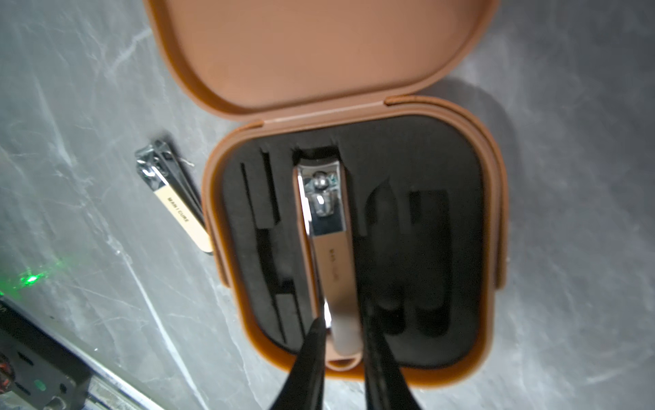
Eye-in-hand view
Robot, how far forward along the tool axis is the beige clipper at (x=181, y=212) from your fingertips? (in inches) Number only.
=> 1.4
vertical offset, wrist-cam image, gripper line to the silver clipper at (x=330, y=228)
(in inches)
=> 1.7 up
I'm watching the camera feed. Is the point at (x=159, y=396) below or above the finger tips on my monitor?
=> below
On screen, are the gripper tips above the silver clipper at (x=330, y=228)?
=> no
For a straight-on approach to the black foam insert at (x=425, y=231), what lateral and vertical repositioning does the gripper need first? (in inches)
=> 1.4 right / 1.6 up
